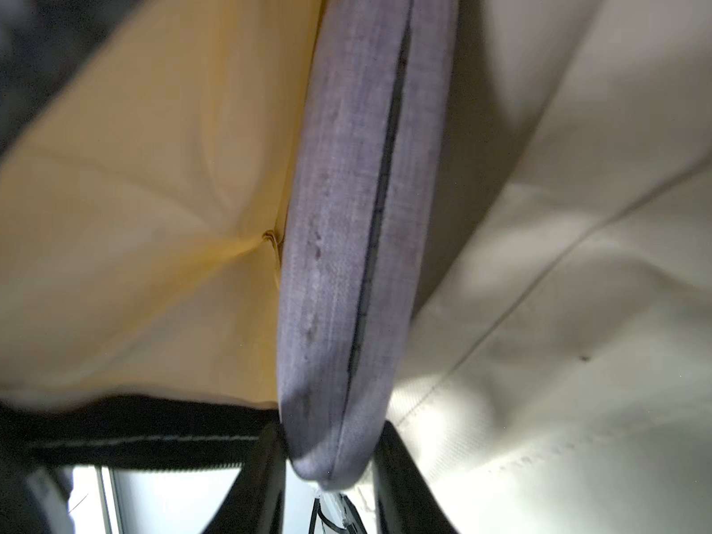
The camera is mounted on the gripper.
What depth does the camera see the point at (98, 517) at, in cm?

47.5 centimetres.

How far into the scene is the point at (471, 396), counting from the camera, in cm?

9.9 centimetres.

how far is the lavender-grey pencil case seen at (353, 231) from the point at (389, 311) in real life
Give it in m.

0.019 metres.

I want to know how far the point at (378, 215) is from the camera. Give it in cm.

6.8 centimetres.

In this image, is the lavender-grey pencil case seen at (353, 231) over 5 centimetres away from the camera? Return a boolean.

True

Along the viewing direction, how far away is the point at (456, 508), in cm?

12.1 centimetres.

